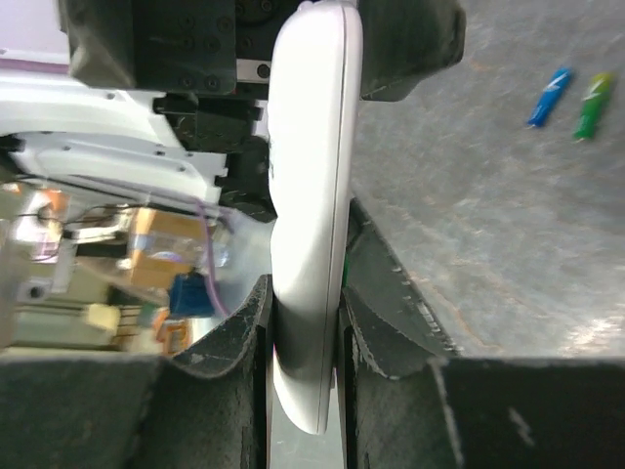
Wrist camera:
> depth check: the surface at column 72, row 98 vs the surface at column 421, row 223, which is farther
surface at column 421, row 223
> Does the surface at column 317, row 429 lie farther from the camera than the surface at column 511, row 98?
No
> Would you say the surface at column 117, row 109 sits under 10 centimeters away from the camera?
No
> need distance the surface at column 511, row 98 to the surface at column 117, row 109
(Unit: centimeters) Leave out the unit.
30.9
